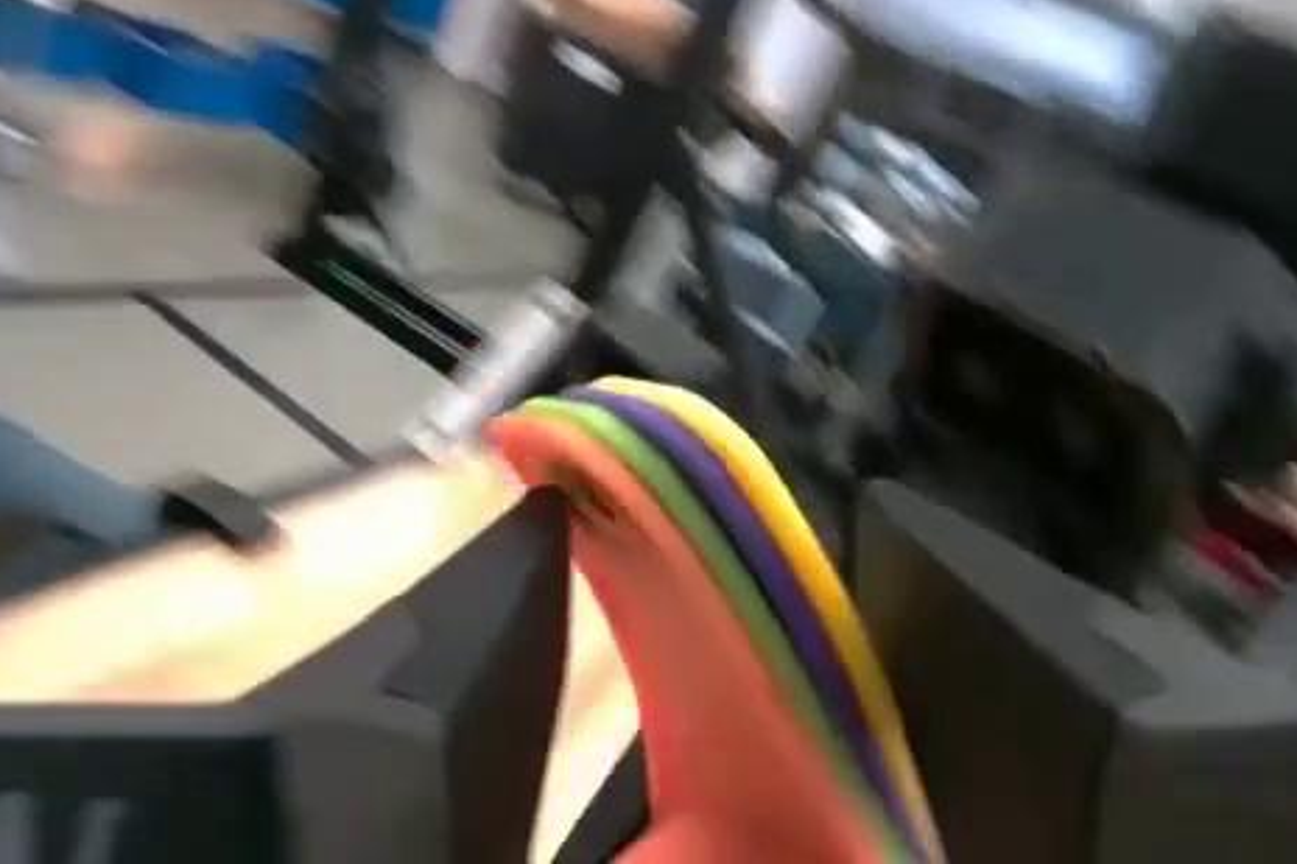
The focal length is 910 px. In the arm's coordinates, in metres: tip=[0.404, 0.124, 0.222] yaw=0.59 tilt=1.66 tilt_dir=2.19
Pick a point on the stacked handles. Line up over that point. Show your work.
Stacked handles: pixel (705, 560)
Where the gripper would land: below the picture
Gap right in the picture: about -0.001 m
Gap up in the picture: about -0.015 m (measured parallel to the ground, though from here the point appears above the landing spot)
Picture right, in the arm's axes = (cos(yaw), sin(yaw)) = (cos(0.59), sin(0.59)) = (0.831, 0.556)
Picture up, in the arm's axes = (-sin(yaw), cos(yaw)) = (-0.556, 0.831)
Move = gap right * picture right + gap up * picture up = -0.001 * (0.831, 0.556) + (-0.015) * (-0.556, 0.831) = (0.008, -0.013) m
Target = tip + move = (0.404, 0.124) + (0.008, -0.013) = (0.412, 0.111) m
Length of the move = sqrt(0.008^2 + (-0.013)^2) = 0.015 m
Lined up already (within 0.02 m)? 0.015 < 0.02, so yes
